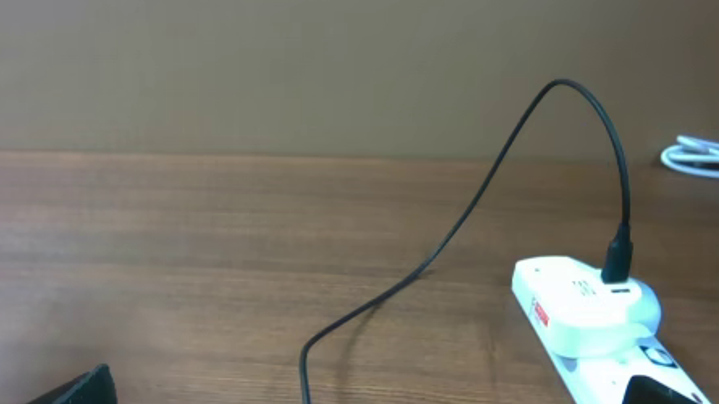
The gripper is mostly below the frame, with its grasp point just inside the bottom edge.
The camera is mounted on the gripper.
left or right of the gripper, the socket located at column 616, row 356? right
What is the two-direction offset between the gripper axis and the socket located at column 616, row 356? right by 5.5 inches, down by 5.0 inches
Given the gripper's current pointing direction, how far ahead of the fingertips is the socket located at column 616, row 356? 6.4 inches
